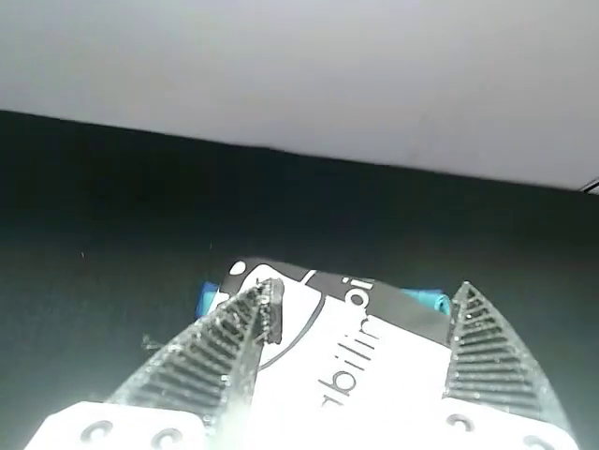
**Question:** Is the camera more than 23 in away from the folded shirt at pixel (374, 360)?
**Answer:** No

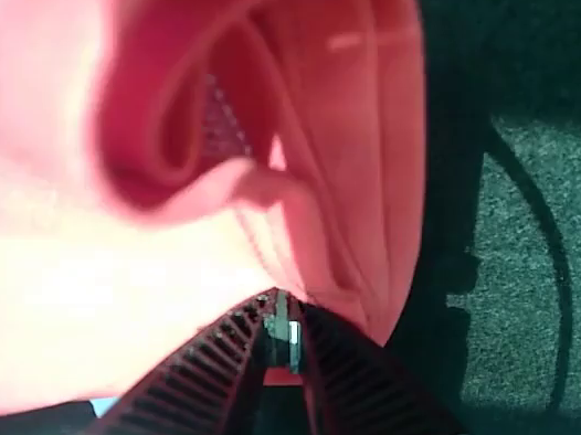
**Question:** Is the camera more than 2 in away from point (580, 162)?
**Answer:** Yes

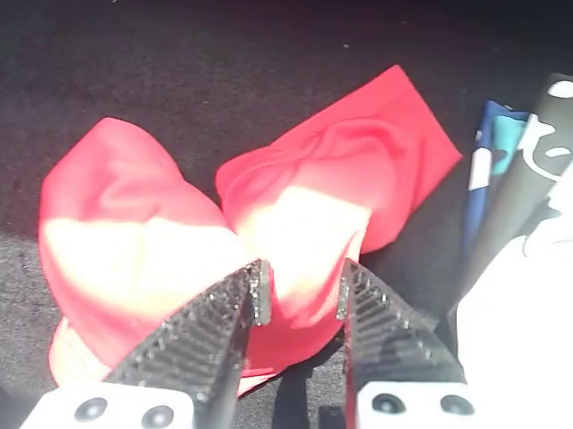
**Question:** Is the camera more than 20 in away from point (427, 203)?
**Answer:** No

